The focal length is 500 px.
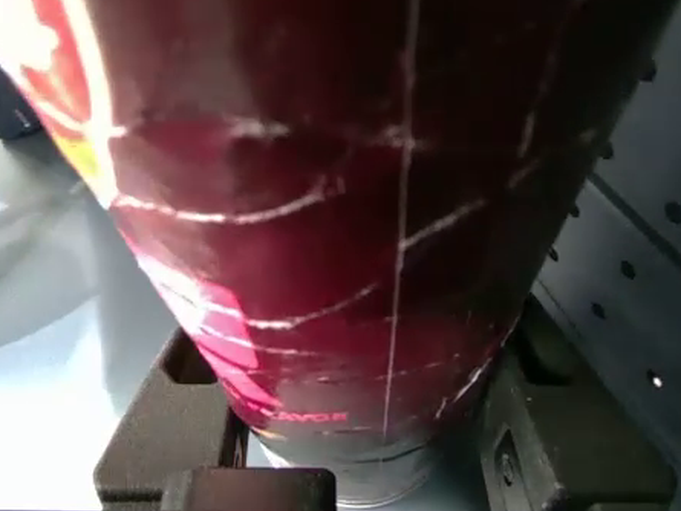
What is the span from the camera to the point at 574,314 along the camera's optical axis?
185 mm

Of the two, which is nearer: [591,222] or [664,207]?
[664,207]

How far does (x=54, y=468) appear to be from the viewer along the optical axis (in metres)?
0.174

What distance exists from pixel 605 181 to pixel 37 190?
10.16 inches

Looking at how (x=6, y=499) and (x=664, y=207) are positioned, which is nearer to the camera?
(x=664, y=207)

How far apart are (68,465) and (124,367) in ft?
0.127

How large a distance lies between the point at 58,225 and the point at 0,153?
0.248ft

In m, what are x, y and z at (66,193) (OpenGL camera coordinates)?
(-0.142, 0.032, -0.251)

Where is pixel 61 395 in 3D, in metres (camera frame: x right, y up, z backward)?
(-0.108, -0.054, -0.190)

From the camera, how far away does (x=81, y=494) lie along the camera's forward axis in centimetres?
16.9

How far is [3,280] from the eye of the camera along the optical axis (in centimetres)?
22.3

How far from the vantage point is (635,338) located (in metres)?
0.162

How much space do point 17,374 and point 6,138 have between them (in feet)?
0.488

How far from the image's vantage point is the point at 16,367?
19.7 centimetres

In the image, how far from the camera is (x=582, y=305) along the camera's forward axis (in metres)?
0.181

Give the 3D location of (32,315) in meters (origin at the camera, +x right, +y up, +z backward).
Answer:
(-0.133, -0.026, -0.211)

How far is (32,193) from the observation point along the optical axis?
0.829ft

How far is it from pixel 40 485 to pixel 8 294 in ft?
0.296

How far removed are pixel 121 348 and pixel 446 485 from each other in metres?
0.133

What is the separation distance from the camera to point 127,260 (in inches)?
8.84
